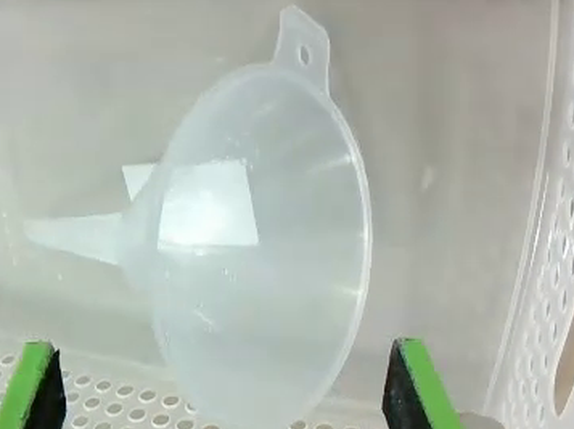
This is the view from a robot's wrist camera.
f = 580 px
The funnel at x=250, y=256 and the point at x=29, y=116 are 4.3 inches apart.
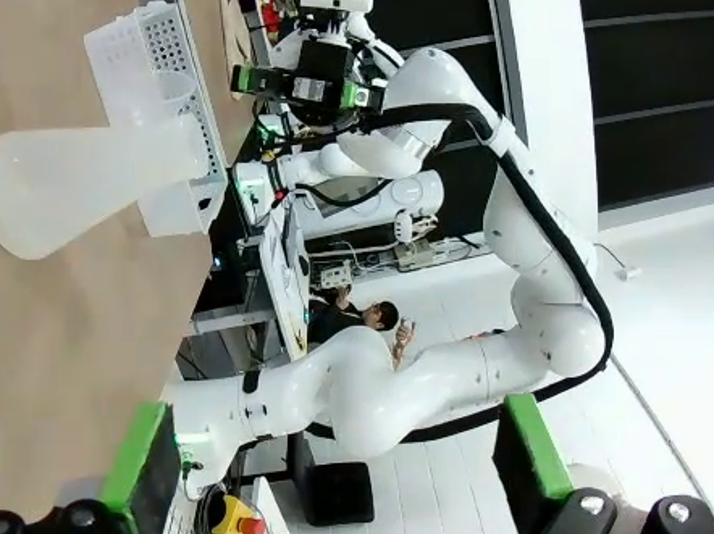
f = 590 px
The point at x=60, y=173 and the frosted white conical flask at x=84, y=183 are 0.9 inches apart.
